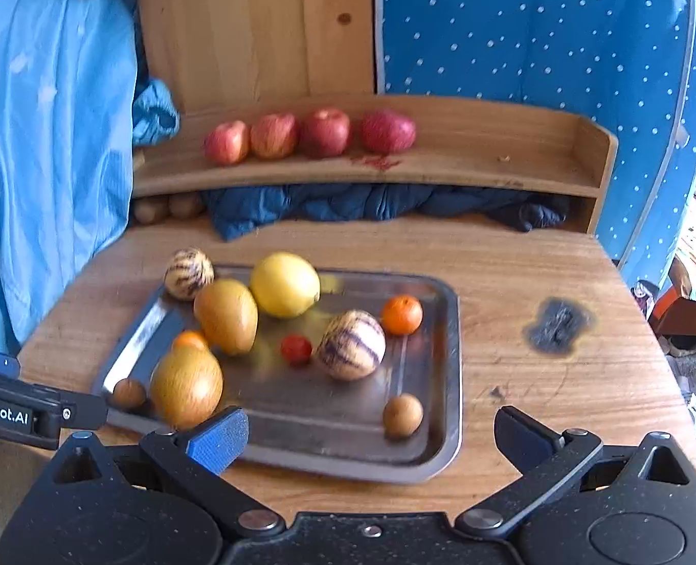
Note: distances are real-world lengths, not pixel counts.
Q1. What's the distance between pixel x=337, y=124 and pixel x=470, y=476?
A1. That's roughly 40.3 centimetres.

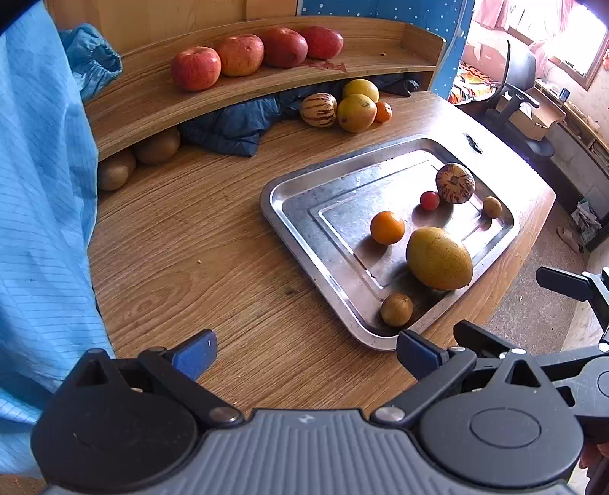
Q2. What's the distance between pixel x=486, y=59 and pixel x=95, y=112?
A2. That's roughly 282.7 centimetres.

